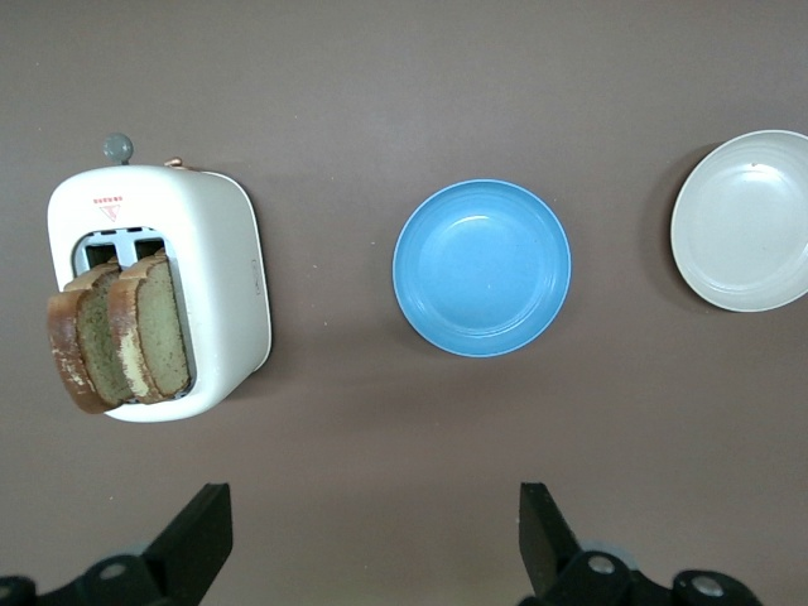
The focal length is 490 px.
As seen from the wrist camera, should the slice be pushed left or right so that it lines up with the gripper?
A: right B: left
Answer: A
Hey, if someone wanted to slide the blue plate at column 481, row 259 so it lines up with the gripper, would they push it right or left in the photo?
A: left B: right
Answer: A
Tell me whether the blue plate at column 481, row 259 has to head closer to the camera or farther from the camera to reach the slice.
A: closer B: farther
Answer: A
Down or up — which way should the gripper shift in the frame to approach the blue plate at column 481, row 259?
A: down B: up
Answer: B
